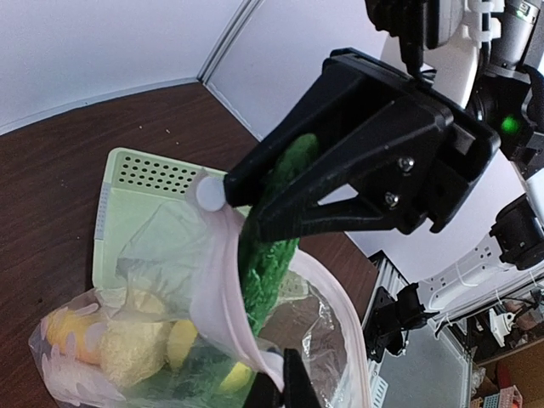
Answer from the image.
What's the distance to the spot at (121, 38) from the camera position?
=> 41.4 cm
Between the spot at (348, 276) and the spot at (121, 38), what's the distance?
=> 68.4 cm
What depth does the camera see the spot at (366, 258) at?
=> 70.6 cm
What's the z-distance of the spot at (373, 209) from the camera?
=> 13.2 cm
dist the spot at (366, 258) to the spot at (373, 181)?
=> 62.2 cm
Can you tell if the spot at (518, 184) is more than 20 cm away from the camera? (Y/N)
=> Y
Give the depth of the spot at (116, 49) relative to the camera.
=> 42.6 cm
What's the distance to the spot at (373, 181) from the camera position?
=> 12.6 cm
